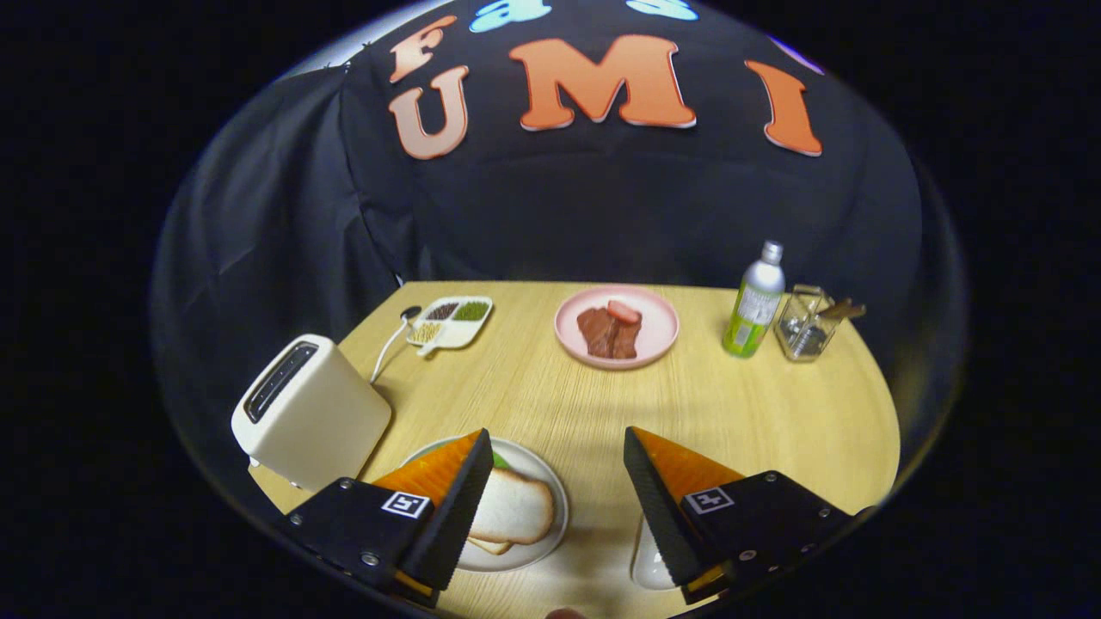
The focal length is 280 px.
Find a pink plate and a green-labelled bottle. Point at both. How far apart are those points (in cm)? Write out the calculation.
Pink plate: at (657, 332), depth ≈ 44.4 cm
Green-labelled bottle: at (755, 301), depth ≈ 30.3 cm
Difference in the image plane ≈ 10.7 cm
Depth difference = 44.4 - 30.3 = 14.1 cm
Distance = sqrt(difference in the image plane^2 + depth difference^2) = sqrt(10.7^2 + 14.1^2) = 17.7 cm
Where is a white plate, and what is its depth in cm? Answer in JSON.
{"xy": [550, 481], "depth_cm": 23.7}
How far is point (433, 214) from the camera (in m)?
0.73
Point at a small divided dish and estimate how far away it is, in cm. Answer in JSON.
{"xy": [452, 321], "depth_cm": 52.5}
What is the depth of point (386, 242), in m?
0.84
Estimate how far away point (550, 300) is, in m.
0.58
